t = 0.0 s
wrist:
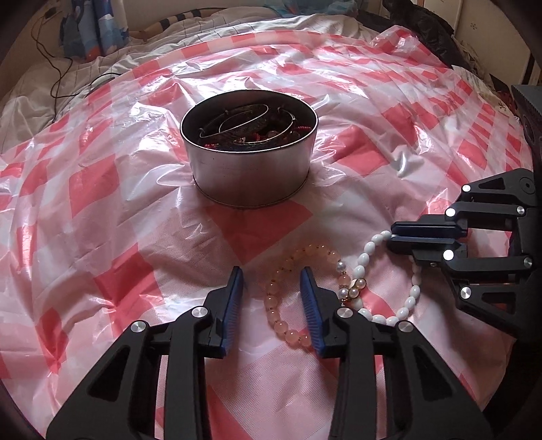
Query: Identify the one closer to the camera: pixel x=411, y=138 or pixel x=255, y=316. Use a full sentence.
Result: Weighing pixel x=411, y=138 against pixel x=255, y=316 for camera distance, the nearer is pixel x=255, y=316.
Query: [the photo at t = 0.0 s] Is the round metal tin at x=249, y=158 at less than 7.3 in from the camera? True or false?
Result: true
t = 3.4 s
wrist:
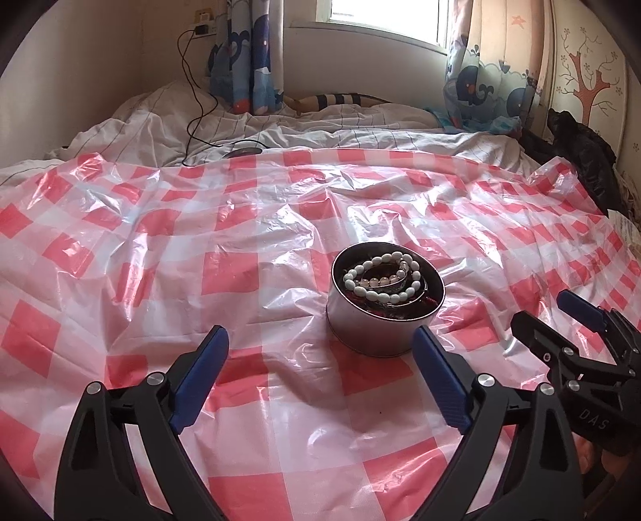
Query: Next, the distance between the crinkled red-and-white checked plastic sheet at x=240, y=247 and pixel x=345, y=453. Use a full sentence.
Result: Measured point to point, the crinkled red-and-white checked plastic sheet at x=240, y=247 and pixel x=345, y=453 are 8.5 in apart.
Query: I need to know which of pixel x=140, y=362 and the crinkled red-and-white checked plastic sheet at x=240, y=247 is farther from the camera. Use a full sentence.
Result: From the camera's viewpoint, the farther of pixel x=140, y=362 and the crinkled red-and-white checked plastic sheet at x=240, y=247 is the crinkled red-and-white checked plastic sheet at x=240, y=247.
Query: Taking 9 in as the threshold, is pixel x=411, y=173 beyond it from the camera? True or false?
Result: true
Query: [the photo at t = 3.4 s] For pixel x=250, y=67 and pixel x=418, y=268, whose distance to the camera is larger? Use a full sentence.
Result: Of pixel x=250, y=67 and pixel x=418, y=268, the more distant from the viewpoint is pixel x=250, y=67.
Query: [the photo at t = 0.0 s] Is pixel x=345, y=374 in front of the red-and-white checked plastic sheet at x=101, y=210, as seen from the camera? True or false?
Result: true
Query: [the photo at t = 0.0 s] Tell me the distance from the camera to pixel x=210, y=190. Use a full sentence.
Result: The camera is separated from pixel x=210, y=190 by 5.5 in.
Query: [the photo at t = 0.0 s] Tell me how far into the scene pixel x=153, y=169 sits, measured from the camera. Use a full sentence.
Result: The scene depth at pixel x=153, y=169 is 5.8 in.
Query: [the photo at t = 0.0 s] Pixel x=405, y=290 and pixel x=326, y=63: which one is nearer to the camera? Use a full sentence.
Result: Looking at pixel x=405, y=290 and pixel x=326, y=63, the camera sits closer to pixel x=405, y=290.
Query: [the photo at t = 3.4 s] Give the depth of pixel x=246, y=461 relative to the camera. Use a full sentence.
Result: The depth of pixel x=246, y=461 is 4.4 in.
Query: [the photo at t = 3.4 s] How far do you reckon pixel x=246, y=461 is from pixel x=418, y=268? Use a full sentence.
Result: As the crow flies, pixel x=246, y=461 to pixel x=418, y=268 is 8.3 in.
